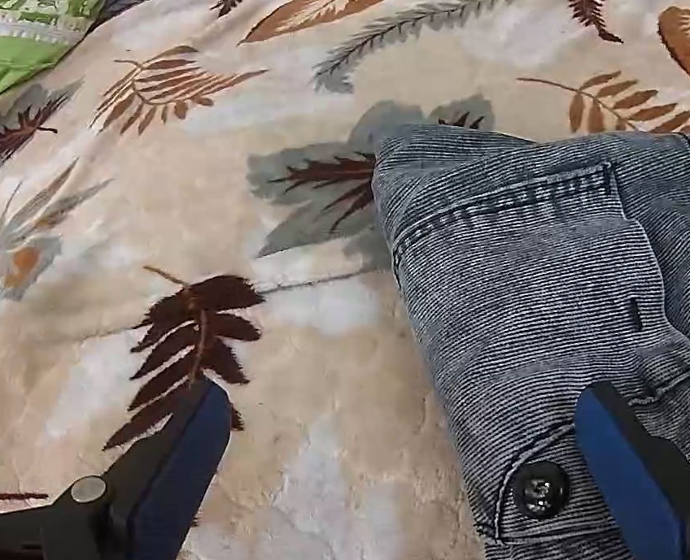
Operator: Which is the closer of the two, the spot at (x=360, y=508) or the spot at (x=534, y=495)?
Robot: the spot at (x=534, y=495)
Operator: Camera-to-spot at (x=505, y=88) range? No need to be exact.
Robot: roughly 299 millimetres
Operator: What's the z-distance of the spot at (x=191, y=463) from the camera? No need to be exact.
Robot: roughly 91 millimetres
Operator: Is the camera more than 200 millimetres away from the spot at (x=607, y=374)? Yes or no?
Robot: no
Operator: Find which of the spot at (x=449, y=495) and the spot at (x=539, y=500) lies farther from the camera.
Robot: the spot at (x=449, y=495)
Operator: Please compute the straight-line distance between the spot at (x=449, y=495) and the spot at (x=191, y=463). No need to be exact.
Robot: roughly 95 millimetres
